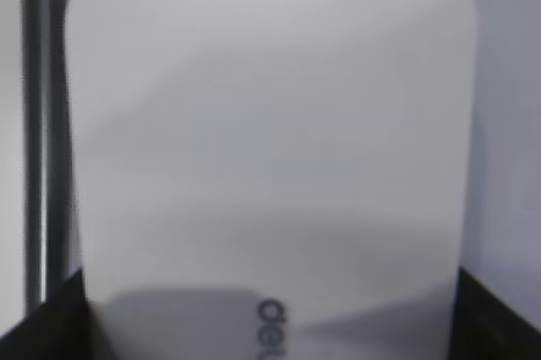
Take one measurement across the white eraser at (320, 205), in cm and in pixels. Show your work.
True size ≈ 6.0 cm
Opposite edges: (77, 205), (464, 205)
Apparent size = 464 - 77 = 387 px
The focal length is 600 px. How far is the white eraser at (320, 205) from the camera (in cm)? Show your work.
Distance from the camera = focal length · true size / apparent size = 600 · 6.0 / 387 = 9.3 cm
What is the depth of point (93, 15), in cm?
8.4
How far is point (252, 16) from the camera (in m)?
0.085
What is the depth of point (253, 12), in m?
0.085
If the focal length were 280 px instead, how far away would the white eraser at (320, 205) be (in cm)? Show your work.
Distance from the camera = focal length · true size / apparent size = 280 · 6.0 / 387 = 4.3 cm
